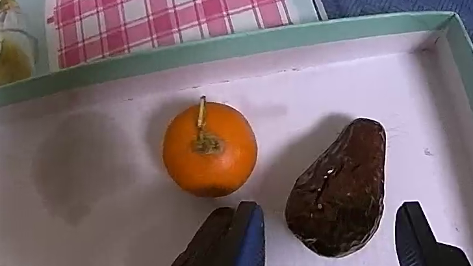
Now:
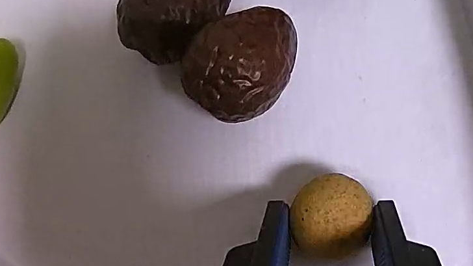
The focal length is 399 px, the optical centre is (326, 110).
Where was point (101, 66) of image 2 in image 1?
out of view
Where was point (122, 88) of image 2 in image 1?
out of view
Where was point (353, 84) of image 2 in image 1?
out of view
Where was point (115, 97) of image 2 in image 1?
out of view
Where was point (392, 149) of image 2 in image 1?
out of view
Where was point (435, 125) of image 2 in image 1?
out of view
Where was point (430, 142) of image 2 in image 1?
out of view
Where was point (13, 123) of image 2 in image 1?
out of view
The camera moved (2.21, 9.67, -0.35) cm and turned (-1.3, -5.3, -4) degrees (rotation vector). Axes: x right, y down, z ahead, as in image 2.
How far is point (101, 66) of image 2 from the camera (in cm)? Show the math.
In image 1: out of view, so can't triangulate
Depth by eye ≈ 14.4 cm
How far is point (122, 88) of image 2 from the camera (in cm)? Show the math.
In image 1: out of view, so can't triangulate
Depth by eye ≈ 14.1 cm
